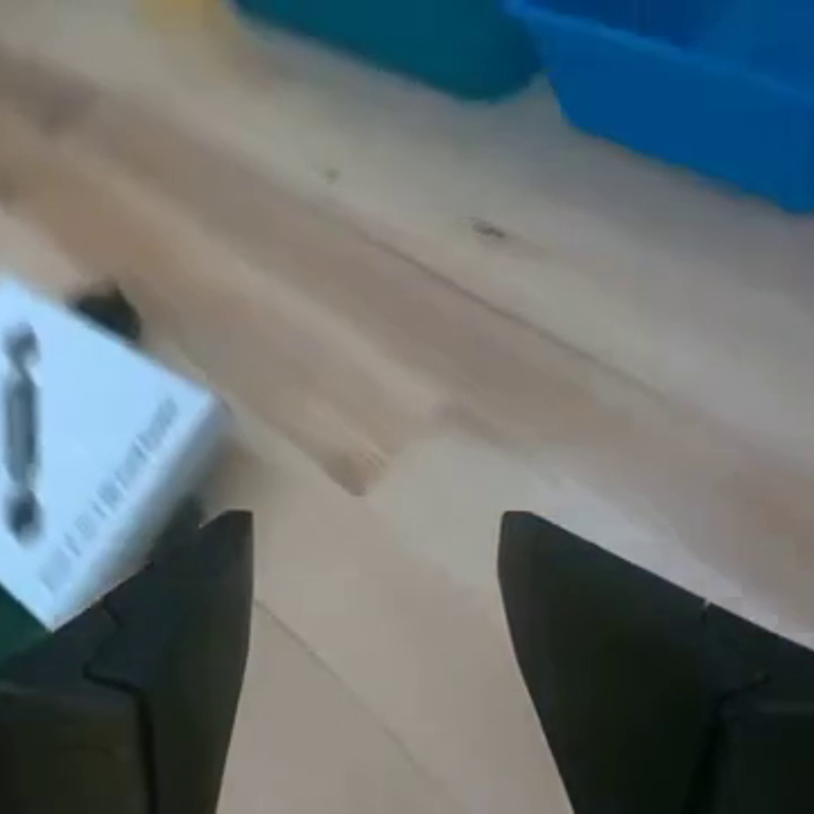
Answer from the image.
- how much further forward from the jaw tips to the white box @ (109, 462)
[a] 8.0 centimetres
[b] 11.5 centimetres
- b
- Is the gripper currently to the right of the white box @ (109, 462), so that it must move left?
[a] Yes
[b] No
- a
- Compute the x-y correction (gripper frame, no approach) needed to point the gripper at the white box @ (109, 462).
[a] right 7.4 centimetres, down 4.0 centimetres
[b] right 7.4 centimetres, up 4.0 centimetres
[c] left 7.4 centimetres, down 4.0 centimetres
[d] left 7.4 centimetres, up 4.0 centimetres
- c
